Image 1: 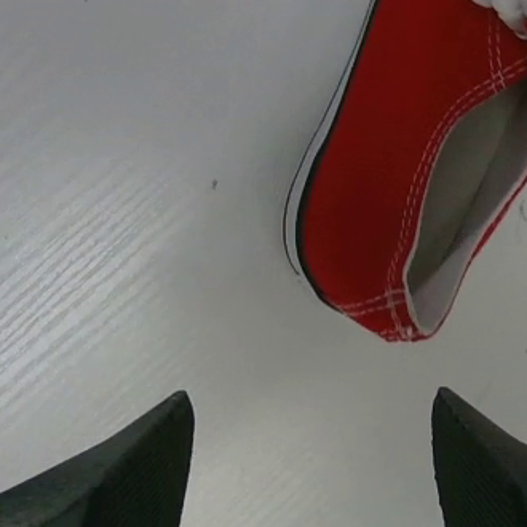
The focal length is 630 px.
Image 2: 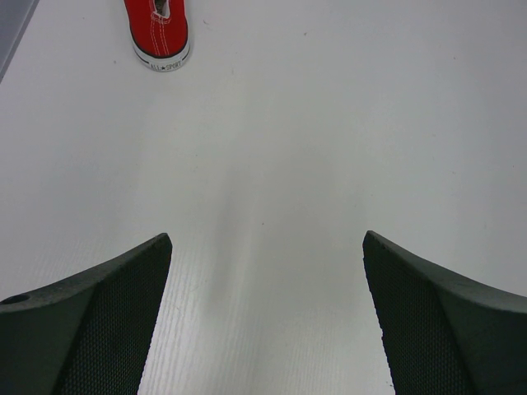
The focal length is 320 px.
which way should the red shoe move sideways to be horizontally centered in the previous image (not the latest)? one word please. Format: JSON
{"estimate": "left"}
